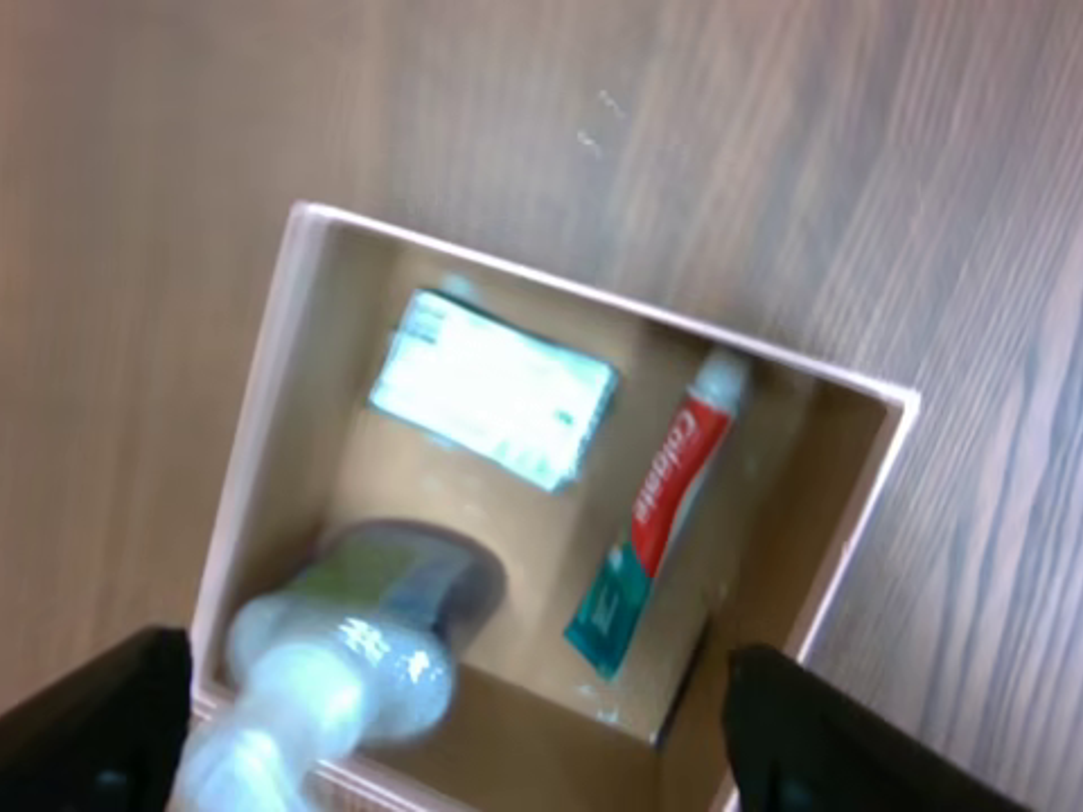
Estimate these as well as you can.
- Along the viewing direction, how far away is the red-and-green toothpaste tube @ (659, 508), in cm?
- 31.0 cm
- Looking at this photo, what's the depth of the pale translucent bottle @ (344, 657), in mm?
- 237 mm
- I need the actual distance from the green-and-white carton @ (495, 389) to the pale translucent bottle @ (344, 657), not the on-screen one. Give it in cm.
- 11.7 cm
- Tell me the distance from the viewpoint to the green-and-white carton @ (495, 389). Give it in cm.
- 29.3 cm
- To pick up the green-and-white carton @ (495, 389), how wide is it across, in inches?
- 2.1 in
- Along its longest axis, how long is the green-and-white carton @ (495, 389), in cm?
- 9.0 cm
